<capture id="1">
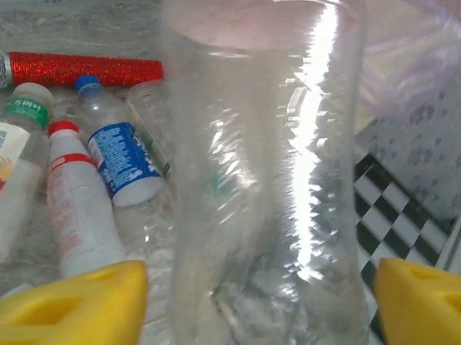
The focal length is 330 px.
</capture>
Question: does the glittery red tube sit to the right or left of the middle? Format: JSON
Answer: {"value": "left"}

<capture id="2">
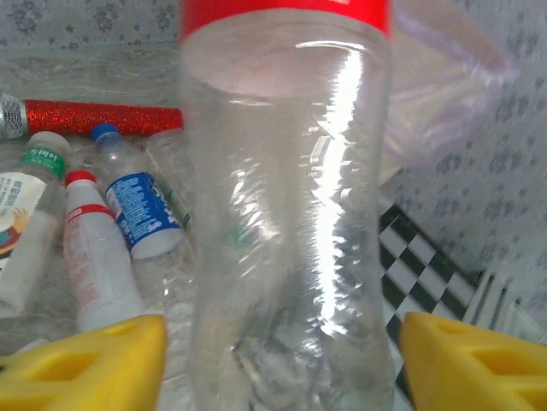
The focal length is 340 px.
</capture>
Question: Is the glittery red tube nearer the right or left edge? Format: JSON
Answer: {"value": "left"}

